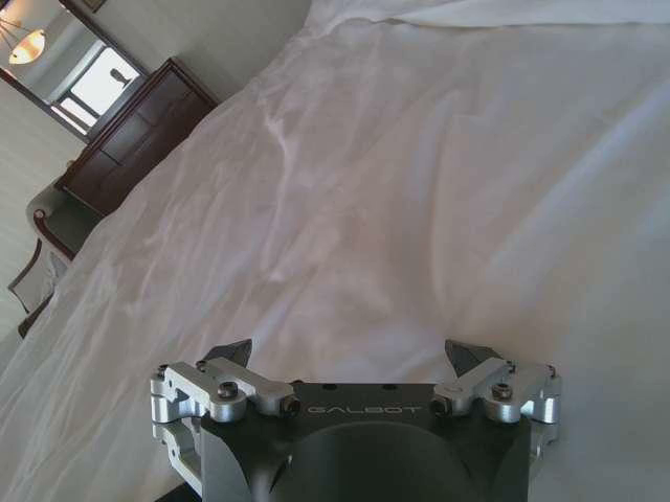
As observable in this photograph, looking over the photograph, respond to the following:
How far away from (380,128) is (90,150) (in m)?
2.869

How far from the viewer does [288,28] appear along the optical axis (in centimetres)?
307.8

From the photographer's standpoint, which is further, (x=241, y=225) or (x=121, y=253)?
(x=121, y=253)

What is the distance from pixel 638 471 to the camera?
128mm

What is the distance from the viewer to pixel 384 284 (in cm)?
25.4

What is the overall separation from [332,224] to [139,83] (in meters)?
3.216

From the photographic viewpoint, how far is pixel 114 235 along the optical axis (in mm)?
1097

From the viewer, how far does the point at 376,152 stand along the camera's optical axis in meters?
0.342

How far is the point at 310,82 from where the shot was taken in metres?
0.668

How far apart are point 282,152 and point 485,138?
0.345 m

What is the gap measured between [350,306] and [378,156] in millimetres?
139

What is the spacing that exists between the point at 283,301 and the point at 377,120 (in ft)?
0.657

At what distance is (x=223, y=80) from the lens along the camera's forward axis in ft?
10.288

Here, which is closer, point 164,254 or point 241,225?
point 241,225

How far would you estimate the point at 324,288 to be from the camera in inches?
11.54

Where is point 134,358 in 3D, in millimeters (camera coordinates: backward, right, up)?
(-455, -219, -116)

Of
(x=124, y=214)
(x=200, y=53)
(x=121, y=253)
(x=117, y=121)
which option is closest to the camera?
(x=121, y=253)

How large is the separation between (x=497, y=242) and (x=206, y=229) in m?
0.414

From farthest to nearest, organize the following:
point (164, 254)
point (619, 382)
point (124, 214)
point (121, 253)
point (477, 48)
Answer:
1. point (124, 214)
2. point (121, 253)
3. point (164, 254)
4. point (477, 48)
5. point (619, 382)

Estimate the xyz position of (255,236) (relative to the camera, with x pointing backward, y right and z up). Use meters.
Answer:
(-0.453, -0.082, 0.019)

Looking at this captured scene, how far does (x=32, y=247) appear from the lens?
130.32 inches

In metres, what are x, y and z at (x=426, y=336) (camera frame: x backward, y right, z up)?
(-0.213, 0.050, -0.043)

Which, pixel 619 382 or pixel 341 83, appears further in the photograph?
pixel 341 83
